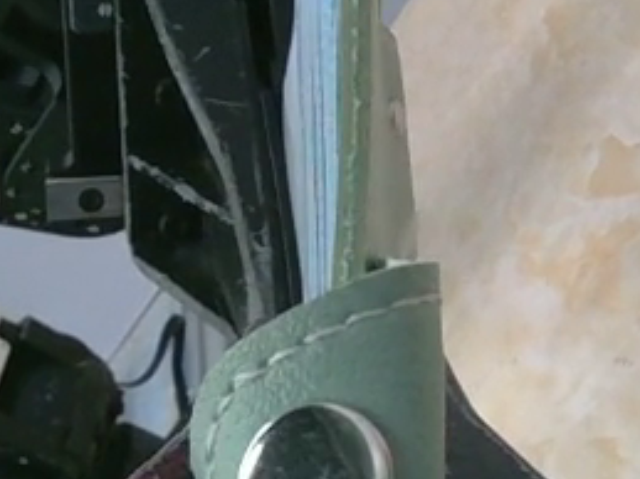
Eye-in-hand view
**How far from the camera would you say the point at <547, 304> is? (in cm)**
42.3 cm or so.

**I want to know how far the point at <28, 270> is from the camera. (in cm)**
It's about 85.1 cm away.

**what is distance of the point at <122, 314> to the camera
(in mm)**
884 mm from the camera.

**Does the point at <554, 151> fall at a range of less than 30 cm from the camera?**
No.

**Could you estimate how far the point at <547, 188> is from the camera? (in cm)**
Close to 46.1 cm.

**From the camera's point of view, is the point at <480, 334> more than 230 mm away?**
Yes.

